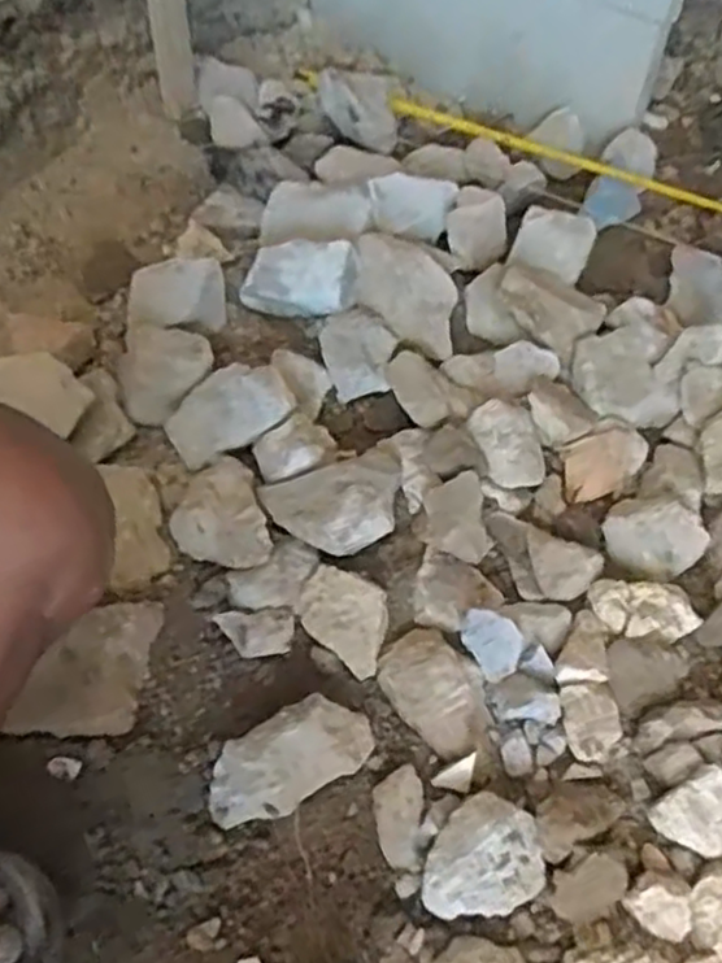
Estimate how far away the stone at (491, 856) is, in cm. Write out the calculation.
Opposite edges: (484, 791), (485, 919)
Real span ≈ 8.8 cm
Span in pixels = sqrt((485 - 484)^2 + (919 - 791)^2) = 128 px
Focal length ≈ 870 px
Depth = focal length * real span / span in pixels = 870 * 8.8 / 128 = 59.8 cm
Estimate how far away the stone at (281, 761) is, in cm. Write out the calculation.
Opposite edges: (208, 811), (366, 717)
Real span ≈ 13.2 cm
Span in pixels = sqrt((366 - 208)^2 + (811 - 717)^2) = 184 px
Depth = focal length * real span / span in pixels = 870 * 13.2 / 184 = 62.4 cm
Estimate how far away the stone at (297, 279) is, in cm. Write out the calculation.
Opposite edges: (243, 281), (354, 281)
Real span ≈ 11.3 cm
Span in pixels = 354 - 243 = 111 px
Depth = focal length * real span / span in pixels = 870 * 11.3 / 111 = 88.6 cm
